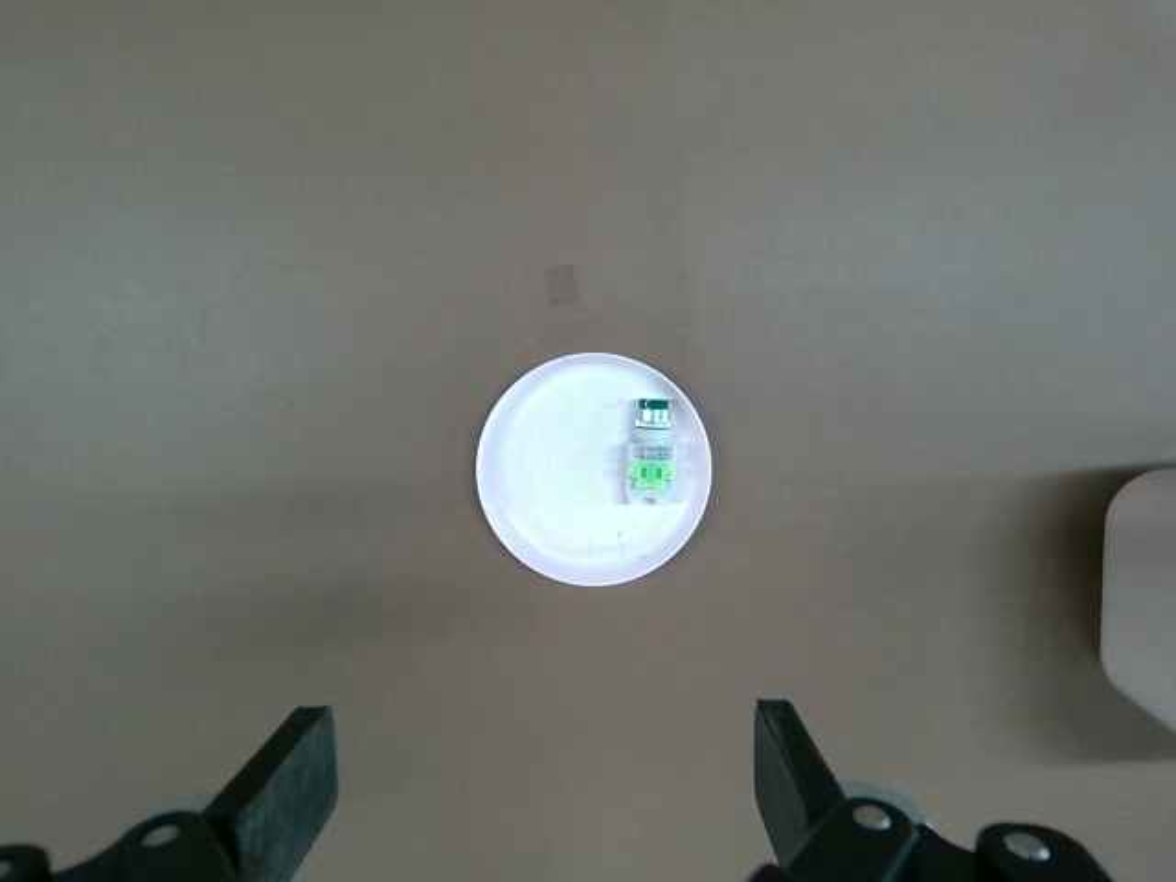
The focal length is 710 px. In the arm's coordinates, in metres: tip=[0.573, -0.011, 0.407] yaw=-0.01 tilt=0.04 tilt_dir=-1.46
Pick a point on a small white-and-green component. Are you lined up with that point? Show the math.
Small white-and-green component: pixel (651, 451)
Spot straight below the gripper: (579, 463)
Offset right in the image: about 0.056 m
Offset up in the image: about 0.013 m
Image right, in the arm's axes = (cos(yaw), sin(yaw)) = (cos(-0.01), sin(-0.01)) = (1.000, -0.010)
Image up, in the arm's axes = (-sin(yaw), cos(yaw)) = (0.010, 1.000)
Move = offset right * image right + offset up * image up = 0.056 * (1.000, -0.010) + 0.013 * (0.010, 1.000) = (0.056, 0.012) m
Goal = tip + move = (0.573, -0.011) + (0.056, 0.012) = (0.629, 0.001) m
Length of the move = sqrt(0.056^2 + 0.012^2) = 0.057 m
Lined up (within 0.02 m)? 0.057 >= 0.02, so no
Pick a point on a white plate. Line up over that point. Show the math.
White plate: pixel (554, 449)
Spot straight below the gripper: (579, 463)
Offset right in the image: about -0.020 m
Offset up in the image: about 0.013 m
Image right, in the arm's axes = (cos(yaw), sin(yaw)) = (cos(-0.01), sin(-0.01)) = (1.000, -0.010)
Image up, in the arm's axes = (-sin(yaw), cos(yaw)) = (0.010, 1.000)
Move = offset right * image right + offset up * image up = -0.020 * (1.000, -0.010) + 0.013 * (0.010, 1.000) = (-0.020, 0.013) m
Goal = tip + move = (0.573, -0.011) + (-0.020, 0.013) = (0.553, 0.002) m
Length of the move = sqrt((-0.020)^2 + 0.013^2) = 0.024 m
Lined up already (within 0.02 m)? 0.024 >= 0.02, so no
